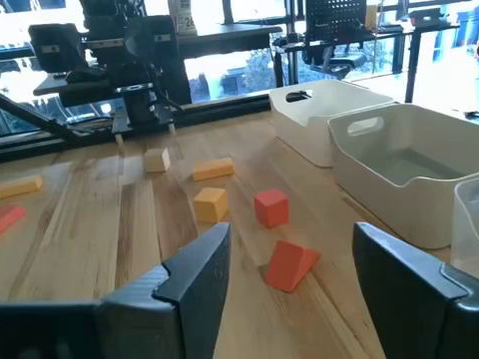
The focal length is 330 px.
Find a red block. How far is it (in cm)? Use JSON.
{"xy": [9, 213], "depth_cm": 41.5}
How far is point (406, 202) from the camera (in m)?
0.300
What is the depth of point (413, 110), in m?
0.441
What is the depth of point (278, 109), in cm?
55.0
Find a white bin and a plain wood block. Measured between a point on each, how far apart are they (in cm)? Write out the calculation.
White bin: pixel (408, 150), depth ~ 46.7 cm
Plain wood block: pixel (211, 199), depth ~ 37.2 cm
Offset across the image ~ 27.7 cm
Depth offset = 46.7 - 37.2 = 9.5 cm
Straight-line distance = sqrt(offset across the image**2 + depth offset**2) = sqrt(27.7**2 + 9.5**2) = 29.3 cm
